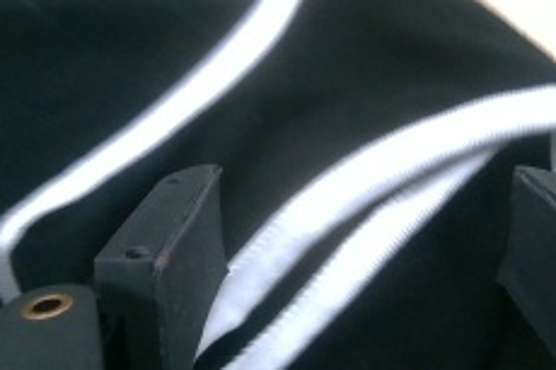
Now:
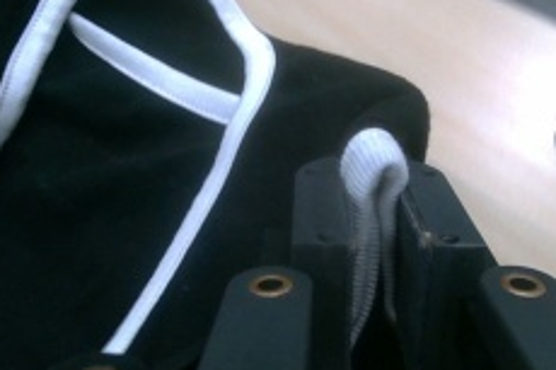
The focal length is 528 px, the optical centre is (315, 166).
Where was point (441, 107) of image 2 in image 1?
out of view
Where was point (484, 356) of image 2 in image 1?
on the gripper
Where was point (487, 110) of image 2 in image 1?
out of view
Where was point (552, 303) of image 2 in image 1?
on the gripper
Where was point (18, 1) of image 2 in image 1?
out of view
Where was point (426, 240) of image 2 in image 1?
on the gripper
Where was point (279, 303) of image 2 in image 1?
on the gripper
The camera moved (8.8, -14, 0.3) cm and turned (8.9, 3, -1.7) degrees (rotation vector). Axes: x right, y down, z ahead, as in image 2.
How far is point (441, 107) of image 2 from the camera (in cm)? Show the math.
Same point in image 1: out of view, so can't triangulate
Depth ≈ 28.7 cm
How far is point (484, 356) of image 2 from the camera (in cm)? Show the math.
Same point in image 1: it moves with the camera, so can't triangulate
Depth ≈ 7.0 cm
